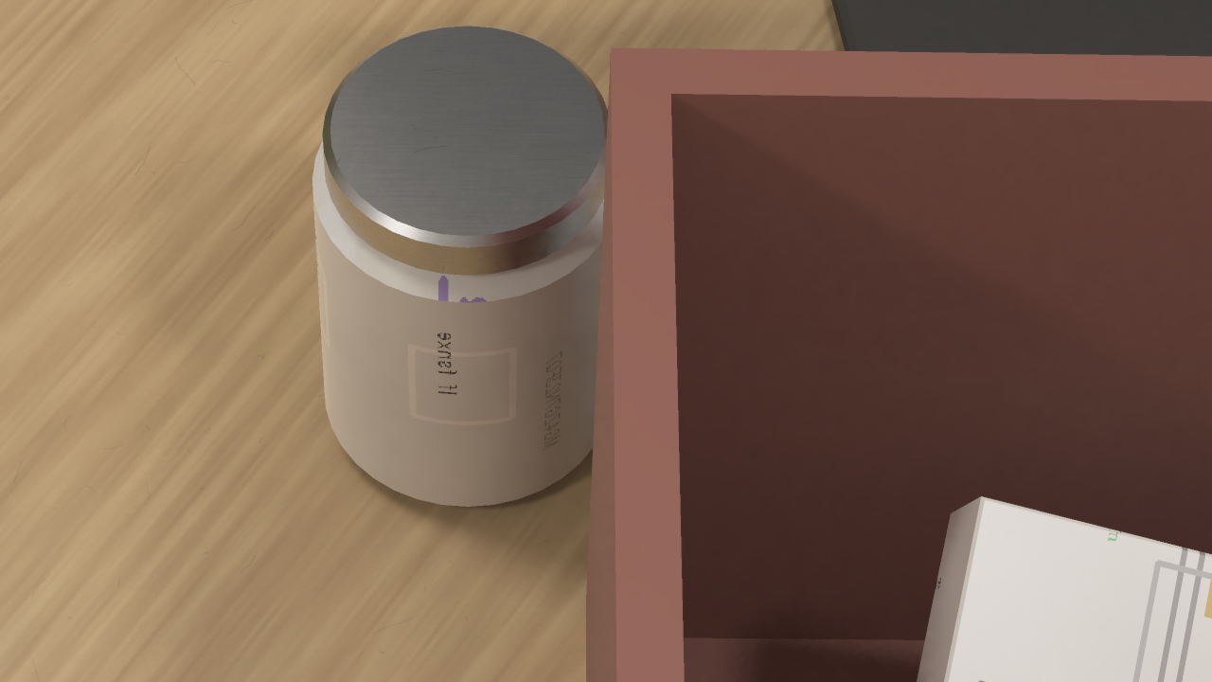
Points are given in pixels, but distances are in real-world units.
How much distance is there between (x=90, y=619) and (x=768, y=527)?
18.2cm

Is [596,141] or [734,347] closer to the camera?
[734,347]

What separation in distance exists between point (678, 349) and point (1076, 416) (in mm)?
100

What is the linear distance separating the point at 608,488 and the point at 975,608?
10.6 centimetres

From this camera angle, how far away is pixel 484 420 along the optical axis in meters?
0.94

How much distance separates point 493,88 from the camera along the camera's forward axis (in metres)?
0.91

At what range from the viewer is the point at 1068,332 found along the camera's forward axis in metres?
0.84

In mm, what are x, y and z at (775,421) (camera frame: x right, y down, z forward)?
(41, 19, 871)

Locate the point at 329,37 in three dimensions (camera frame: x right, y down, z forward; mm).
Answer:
(-82, -90, 1074)

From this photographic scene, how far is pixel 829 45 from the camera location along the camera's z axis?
42.41 inches

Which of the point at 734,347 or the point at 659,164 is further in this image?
the point at 734,347

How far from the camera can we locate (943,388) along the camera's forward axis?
860 millimetres

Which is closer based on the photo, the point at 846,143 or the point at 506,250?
the point at 846,143

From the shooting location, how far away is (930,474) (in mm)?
889

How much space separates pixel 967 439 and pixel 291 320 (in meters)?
0.22

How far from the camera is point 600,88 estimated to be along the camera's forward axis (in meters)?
1.06

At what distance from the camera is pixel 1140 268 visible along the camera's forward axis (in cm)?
82.4

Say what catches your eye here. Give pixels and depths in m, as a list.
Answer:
- jar [462, 263]: 0.889 m
